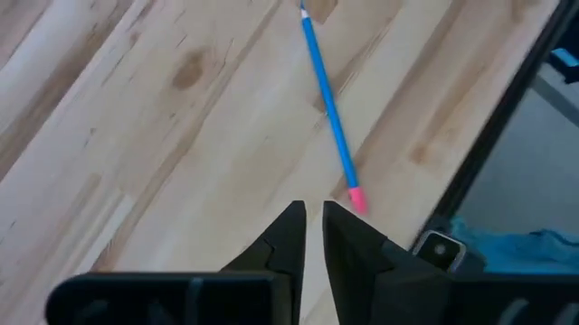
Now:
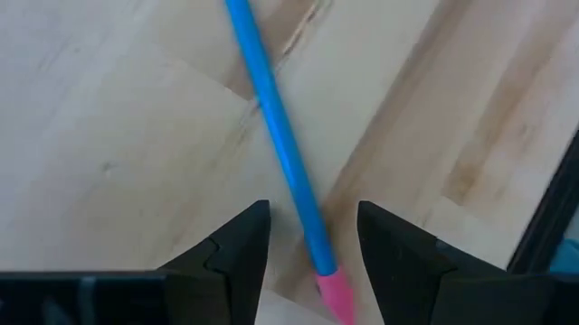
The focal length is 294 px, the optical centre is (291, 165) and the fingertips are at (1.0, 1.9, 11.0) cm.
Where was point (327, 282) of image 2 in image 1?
[354, 191]
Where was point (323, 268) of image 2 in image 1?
[352, 183]
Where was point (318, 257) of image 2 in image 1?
[350, 179]
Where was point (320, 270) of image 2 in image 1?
[351, 184]
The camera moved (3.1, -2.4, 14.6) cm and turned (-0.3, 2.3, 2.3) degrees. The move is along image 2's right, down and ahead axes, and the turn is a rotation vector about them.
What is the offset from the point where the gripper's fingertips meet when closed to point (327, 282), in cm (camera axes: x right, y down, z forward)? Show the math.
Match in image 1: (354, 191)
Lens distortion: small
With the camera's turn undone = (354, 191) rotated by (0.3, -2.3, -2.3) degrees = (343, 187)
Shift in y = 187 - 282 = -95 px
Pixels from centre = 187 - 165 = 22 px
Depth = (focal length · move down - pixels from centre · move ahead) / shift = (294 · (-2.4) - 22 · 14.6) / (-95) = (-705.6 - 321.2) / (-95) = -1026.8 / (-95) = 10.8 cm
Right of the camera = (x - centre x) · depth / focal length = (327 - 291) · 10.8 / 294 = 1.3 cm
Down from the camera = (y - centre y) · depth / focal length = (282 - 165) · 10.8 / 294 = 4.3 cm
From the fingertips = (right, down, depth) - fingertips = (1.3, 4.3, 10.8) - (1.0, 1.9, 11.0) = (0.3, 2.4, -0.2) cm
Between the fingers? no
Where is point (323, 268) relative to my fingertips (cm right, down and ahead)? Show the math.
Match in image 1: (352, 183)
Lens distortion: small
With the camera's turn undone = (352, 183) rotated by (0.3, -2.3, -2.3) degrees = (340, 179)
Shift in y = 179 - 268 = -89 px
Pixels from centre = 179 - 165 = 14 px
Depth = (focal length · move down - pixels from centre · move ahead) / shift = (294 · (-2.4) - 14 · 14.6) / (-89) = (-705.6 - 204.4) / (-89) = -910 / (-89) = 10.2 cm
Right of the camera = (x - centre x) · depth / focal length = (323 - 291) · 10.2 / 294 = 1.1 cm
Down from the camera = (y - centre y) · depth / focal length = (268 - 165) · 10.2 / 294 = 3.6 cm
From the fingertips = (right, down, depth) - fingertips = (1.1, 3.6, 10.2) - (1.0, 1.9, 11.0) = (0.1, 1.7, -0.8) cm
Between the fingers? maybe
